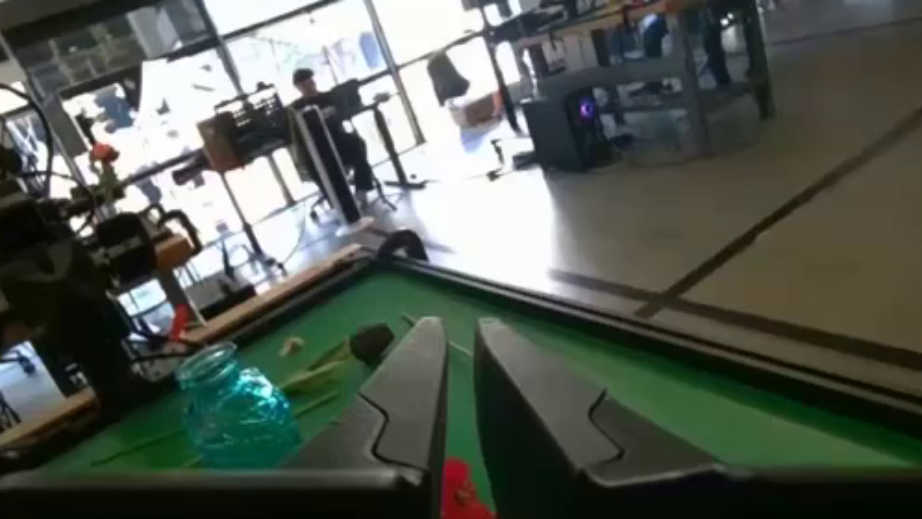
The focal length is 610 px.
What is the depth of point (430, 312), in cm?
67.0
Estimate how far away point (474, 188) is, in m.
4.11
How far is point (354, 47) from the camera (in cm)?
475.6
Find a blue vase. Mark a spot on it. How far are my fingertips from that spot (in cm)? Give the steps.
Where the fingertips would meet: pixel (471, 350), depth ≈ 10.9 cm
Blue vase: pixel (241, 427), depth ≈ 40.4 cm
Ahead = object depth - fingertip depth = 40.4 - 10.9 = 29.5 cm
Right of the fingertips ≈ -12.5 cm
Down from the fingertips ≈ 10.2 cm
Distance = sqrt(ahead^2 + right^2 + down^2) = sqrt(29.5^2 + (-12.5)^2 + 10.2^2) = 33.6 cm
